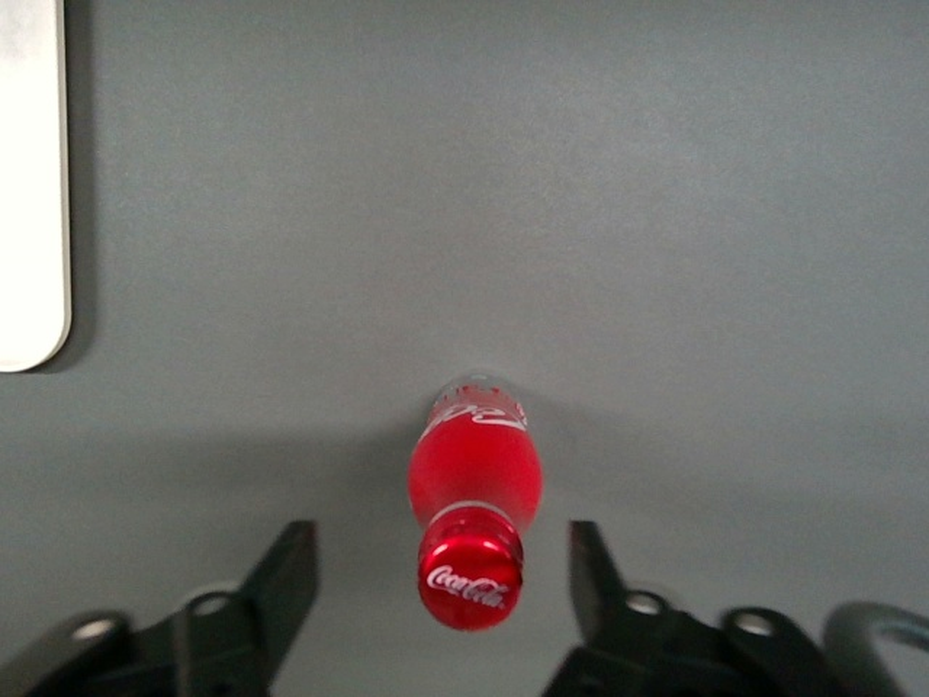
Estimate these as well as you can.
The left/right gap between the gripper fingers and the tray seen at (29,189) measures 235 mm to the left.
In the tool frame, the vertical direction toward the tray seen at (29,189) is up.
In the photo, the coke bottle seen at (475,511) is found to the right of the gripper.
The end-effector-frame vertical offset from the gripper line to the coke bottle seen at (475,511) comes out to 8 mm up.
